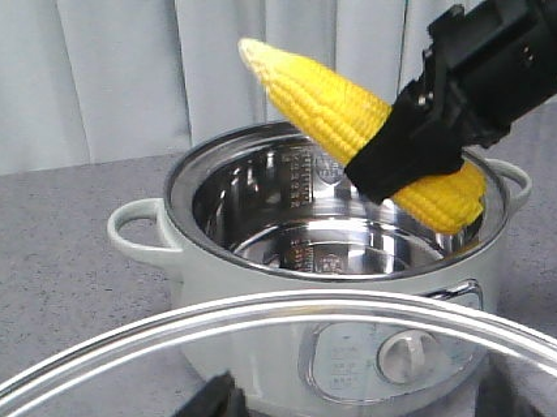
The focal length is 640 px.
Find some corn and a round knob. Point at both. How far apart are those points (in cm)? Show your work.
Corn: pixel (339, 114), depth ≈ 39.0 cm
Round knob: pixel (408, 355), depth ≈ 37.3 cm
Offset in the image plane ≈ 15.1 cm
Depth offset = 39.0 - 37.3 = 1.7 cm
Straight-line distance = √(offset in the image plane² + depth offset²) = √(15.1² + 1.7²) = 15.2 cm
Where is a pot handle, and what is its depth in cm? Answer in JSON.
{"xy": [151, 207], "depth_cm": 43.5}
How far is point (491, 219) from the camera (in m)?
0.420
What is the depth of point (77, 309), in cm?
52.7
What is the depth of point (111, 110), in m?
0.717
